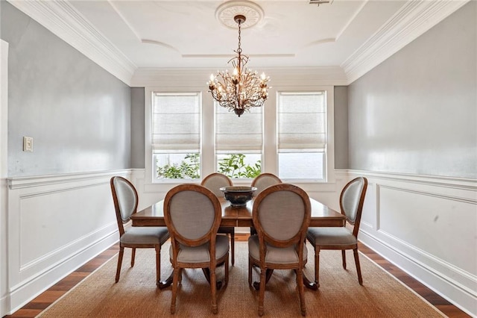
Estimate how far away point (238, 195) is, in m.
2.393
